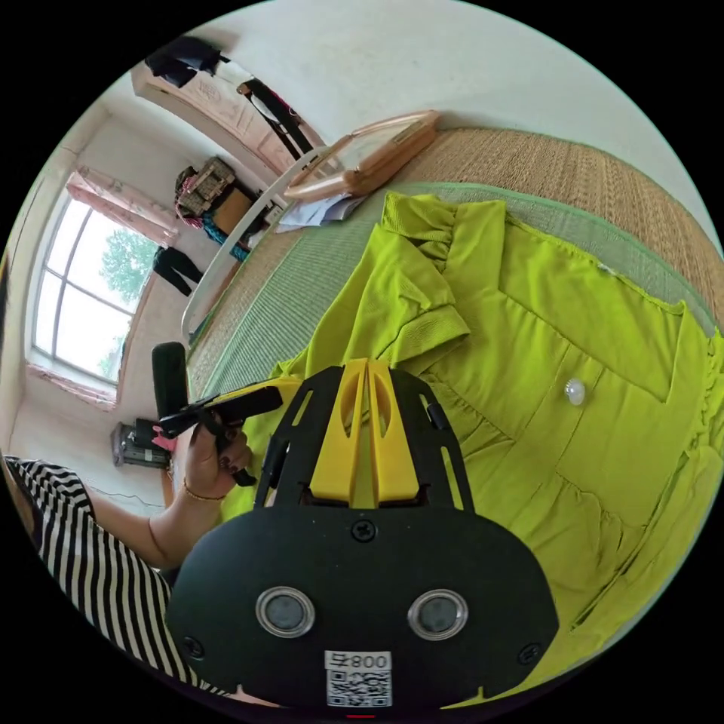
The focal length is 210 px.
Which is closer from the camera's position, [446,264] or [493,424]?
[493,424]

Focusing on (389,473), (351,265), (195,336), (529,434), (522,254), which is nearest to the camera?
(389,473)

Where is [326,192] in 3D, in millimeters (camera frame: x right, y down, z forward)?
(-88, -405, 383)

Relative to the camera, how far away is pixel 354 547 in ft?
0.133

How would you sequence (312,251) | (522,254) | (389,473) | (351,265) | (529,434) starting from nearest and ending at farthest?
(389,473), (529,434), (522,254), (351,265), (312,251)

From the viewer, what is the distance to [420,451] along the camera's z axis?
0.234 feet

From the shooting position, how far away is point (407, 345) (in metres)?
0.205

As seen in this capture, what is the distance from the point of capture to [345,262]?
0.331 metres

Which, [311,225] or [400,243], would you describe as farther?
[311,225]

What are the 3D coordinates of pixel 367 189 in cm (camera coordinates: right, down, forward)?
(0.6, -37.2, 34.7)

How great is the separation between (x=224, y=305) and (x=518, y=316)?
78.2 centimetres

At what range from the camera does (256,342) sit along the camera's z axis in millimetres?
402

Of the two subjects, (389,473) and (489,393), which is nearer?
(389,473)

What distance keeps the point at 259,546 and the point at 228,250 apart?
0.857m

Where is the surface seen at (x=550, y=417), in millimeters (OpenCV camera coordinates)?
(150, 39, 128)

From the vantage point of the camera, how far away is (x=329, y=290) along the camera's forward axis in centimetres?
33.0

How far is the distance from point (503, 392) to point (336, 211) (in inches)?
17.34

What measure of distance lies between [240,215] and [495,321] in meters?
2.545

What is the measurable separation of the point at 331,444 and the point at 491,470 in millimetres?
149

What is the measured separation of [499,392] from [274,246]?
0.650 metres

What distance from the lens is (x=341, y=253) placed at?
34.5cm

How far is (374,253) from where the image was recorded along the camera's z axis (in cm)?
27.3

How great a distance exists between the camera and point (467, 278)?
198 millimetres
